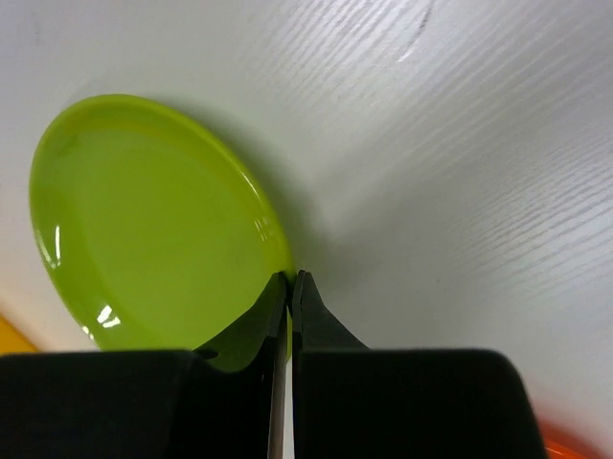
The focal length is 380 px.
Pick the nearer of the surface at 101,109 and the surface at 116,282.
surface at 101,109
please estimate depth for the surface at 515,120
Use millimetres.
124
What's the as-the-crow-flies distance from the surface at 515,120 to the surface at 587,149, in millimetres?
25
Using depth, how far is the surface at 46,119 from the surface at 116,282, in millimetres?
87
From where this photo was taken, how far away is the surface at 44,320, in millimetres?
243
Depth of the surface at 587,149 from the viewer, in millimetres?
122
